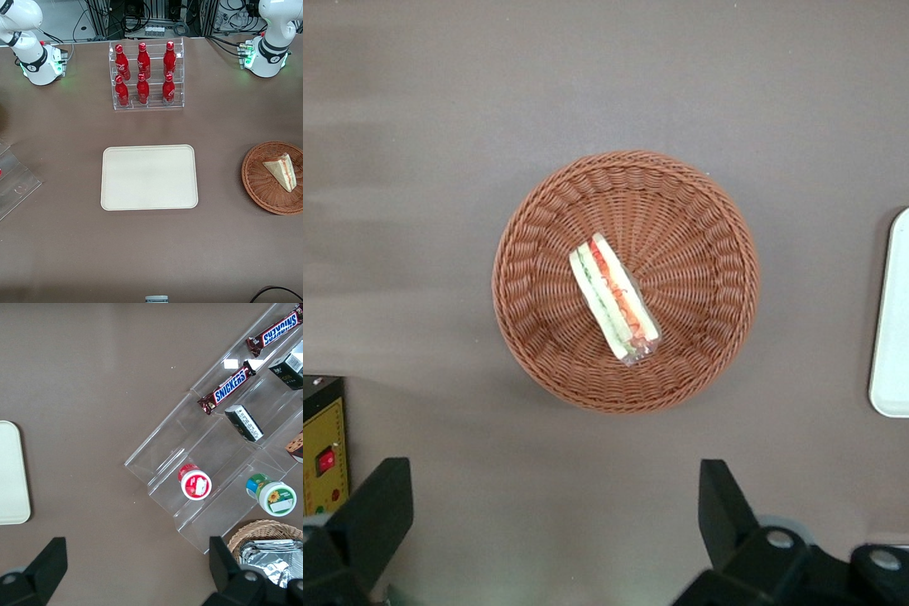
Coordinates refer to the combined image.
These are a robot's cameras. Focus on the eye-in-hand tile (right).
What's the left-right and up-down distance between where the gripper is pointing and the sandwich near [616, 302] (meters)? Leave out the unit. Use signs: + is right and down.
Answer: +0.036, -0.003
The sandwich near [616, 302]: still ahead of the fingertips after they advance 0.8 metres in the direction they face? Yes or no?
Answer: no
What's the left-right separation from the fingertips to the round reddish-brown basket near [535, 329] (meters)? Leave out the unit. Positive means right.
Answer: -0.056
Approach-axis distance from fingertips to the round reddish-brown basket near [535, 329], please. Report lengths in meters. Leave out the unit.
Answer: 0.418
